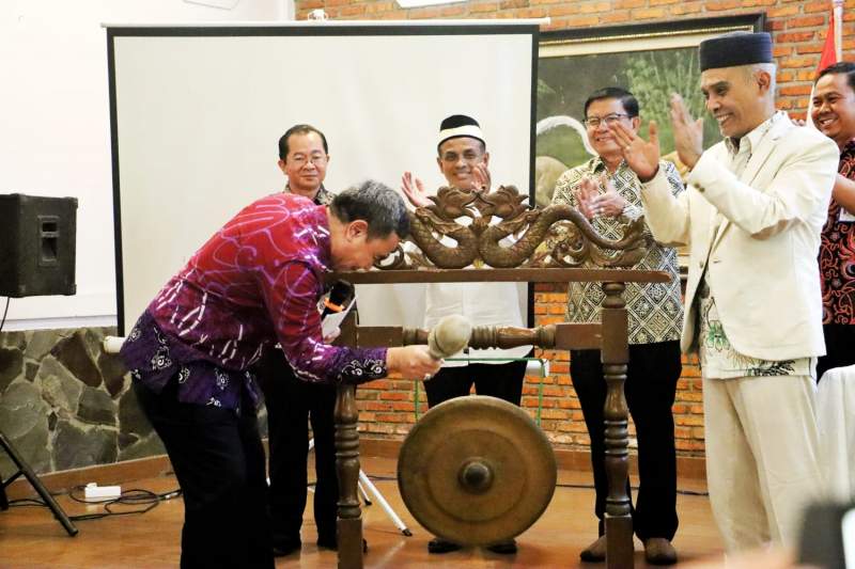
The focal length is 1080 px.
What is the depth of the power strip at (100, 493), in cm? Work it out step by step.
Edge pixels: (84, 492), (121, 493)
Real size ≈ 17.3 cm
Size in pixels = √((121 - 84)² + (493 - 492)²) = 37 px
Distance = focal length × real size / size in pixels = 1080 × 17.3 / 37 = 505.0 cm
